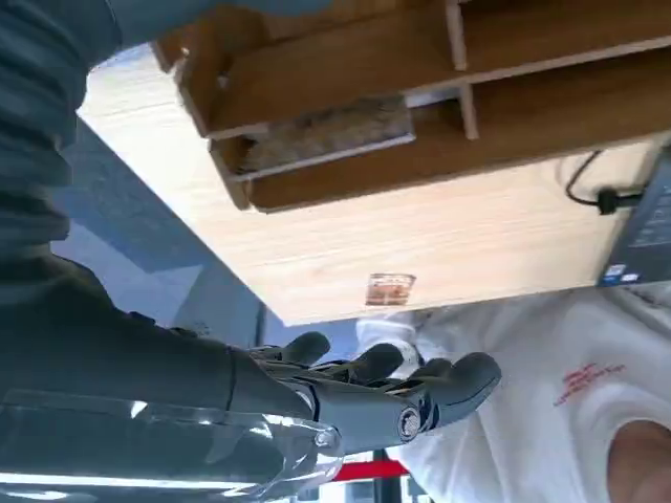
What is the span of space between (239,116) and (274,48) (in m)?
0.042

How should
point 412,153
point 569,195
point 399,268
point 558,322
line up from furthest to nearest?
point 558,322 → point 399,268 → point 569,195 → point 412,153

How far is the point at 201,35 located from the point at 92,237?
178.1cm

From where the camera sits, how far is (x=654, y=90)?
163 millimetres

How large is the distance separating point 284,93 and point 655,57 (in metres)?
0.150

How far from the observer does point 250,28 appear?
20.2cm

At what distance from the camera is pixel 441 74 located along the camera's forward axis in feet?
0.527

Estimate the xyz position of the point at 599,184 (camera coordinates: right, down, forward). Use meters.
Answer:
(0.241, -0.061, 0.393)

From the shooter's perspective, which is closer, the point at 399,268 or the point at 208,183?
the point at 208,183

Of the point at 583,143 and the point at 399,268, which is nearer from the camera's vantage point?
the point at 583,143

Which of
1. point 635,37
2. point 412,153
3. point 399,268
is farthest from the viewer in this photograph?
point 399,268

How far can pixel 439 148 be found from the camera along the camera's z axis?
182 millimetres

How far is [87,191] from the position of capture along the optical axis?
1.523 meters

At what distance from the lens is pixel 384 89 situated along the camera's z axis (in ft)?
0.543

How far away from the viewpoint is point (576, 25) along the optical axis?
155 mm

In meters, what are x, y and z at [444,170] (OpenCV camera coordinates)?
(0.043, -0.032, 0.176)

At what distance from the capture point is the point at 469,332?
2.370 feet

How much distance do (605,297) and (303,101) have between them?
0.648 m

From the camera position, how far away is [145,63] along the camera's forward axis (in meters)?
0.294

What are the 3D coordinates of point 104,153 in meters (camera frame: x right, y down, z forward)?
(-0.662, -0.283, 1.368)

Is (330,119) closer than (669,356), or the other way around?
(330,119)

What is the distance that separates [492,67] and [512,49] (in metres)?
0.011
